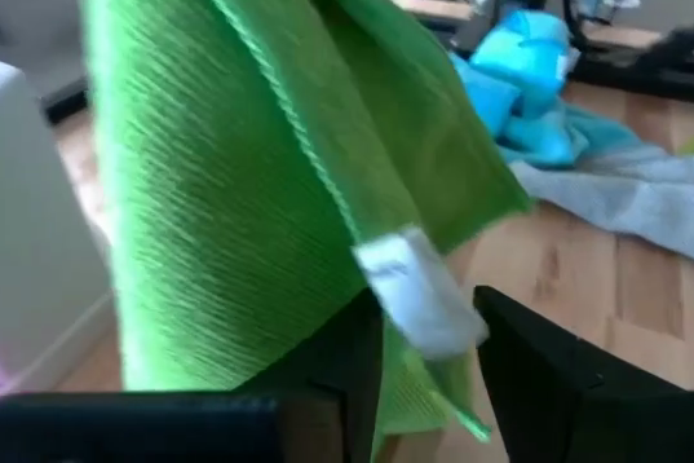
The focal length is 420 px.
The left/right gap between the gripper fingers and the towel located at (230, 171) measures 4.7 cm left.
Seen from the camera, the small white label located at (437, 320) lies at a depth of 7.9 cm.
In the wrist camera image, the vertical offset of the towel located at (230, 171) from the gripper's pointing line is 3.7 cm up.
